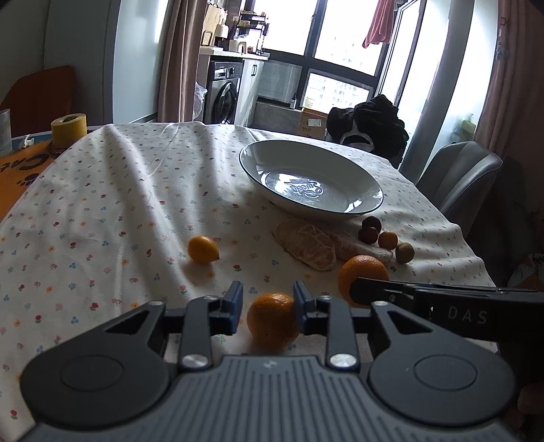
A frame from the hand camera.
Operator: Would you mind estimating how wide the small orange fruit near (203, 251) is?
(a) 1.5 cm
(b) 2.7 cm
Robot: b
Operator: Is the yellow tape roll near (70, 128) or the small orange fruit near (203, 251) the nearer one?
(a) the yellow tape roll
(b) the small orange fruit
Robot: b
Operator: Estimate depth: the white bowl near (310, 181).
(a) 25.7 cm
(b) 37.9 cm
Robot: b
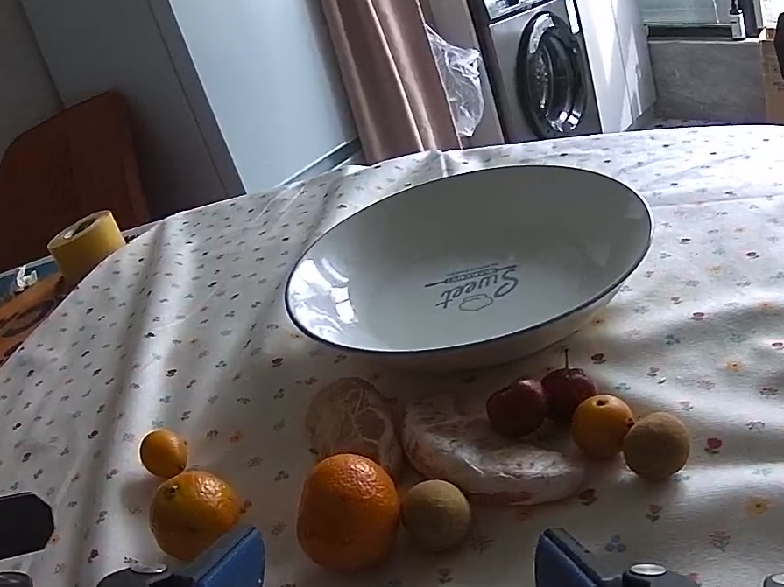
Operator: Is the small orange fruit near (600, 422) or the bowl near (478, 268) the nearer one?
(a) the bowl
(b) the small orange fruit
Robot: b
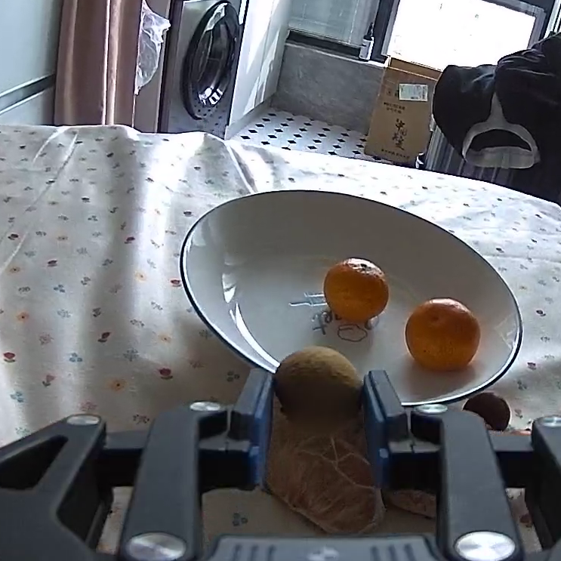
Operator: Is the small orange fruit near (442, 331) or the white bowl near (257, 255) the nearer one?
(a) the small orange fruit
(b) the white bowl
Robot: a
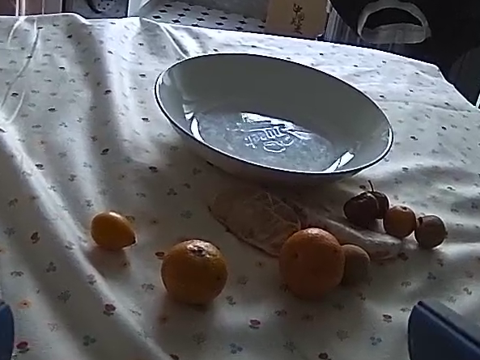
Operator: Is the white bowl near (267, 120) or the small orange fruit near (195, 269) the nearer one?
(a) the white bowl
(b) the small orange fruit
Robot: b
